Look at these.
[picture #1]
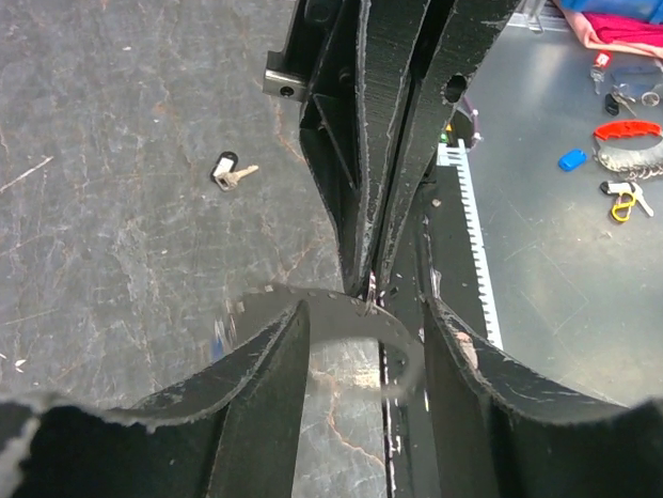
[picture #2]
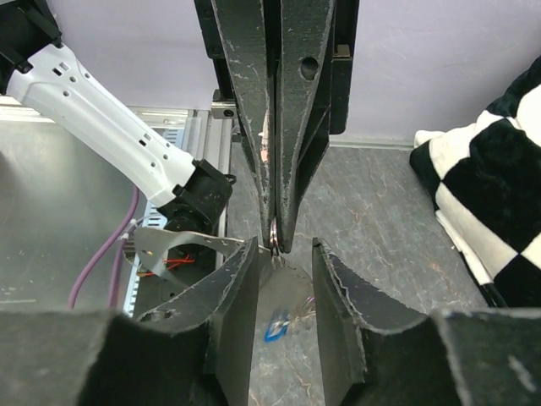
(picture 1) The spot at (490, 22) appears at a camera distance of 14.0 centimetres.
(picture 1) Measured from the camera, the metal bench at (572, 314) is 49.4 centimetres away.
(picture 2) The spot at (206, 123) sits 73.1 centimetres from the camera.
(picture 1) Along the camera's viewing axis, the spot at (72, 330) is 45.5 centimetres out.
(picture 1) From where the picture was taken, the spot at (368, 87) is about 14.6 centimetres away.
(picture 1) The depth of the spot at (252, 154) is 57.8 centimetres.
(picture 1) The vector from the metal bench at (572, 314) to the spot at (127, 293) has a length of 47.4 centimetres.
